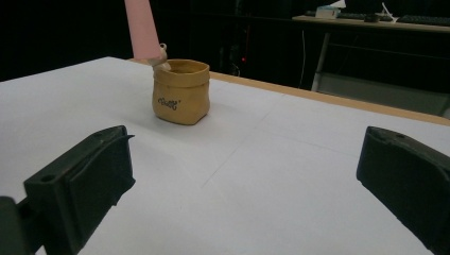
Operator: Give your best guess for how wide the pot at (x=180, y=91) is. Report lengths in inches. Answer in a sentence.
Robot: The breadth of the pot at (x=180, y=91) is about 3.0 inches.
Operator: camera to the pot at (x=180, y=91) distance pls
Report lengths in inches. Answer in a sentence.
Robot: In this image, the depth of the pot at (x=180, y=91) is roughly 11.9 inches.
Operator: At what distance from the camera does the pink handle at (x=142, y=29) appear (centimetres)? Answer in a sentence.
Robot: The camera is separated from the pink handle at (x=142, y=29) by 24.4 centimetres.
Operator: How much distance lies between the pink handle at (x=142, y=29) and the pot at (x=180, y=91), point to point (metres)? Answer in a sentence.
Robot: Going straight from the pink handle at (x=142, y=29) to the pot at (x=180, y=91) covers 0.087 metres.
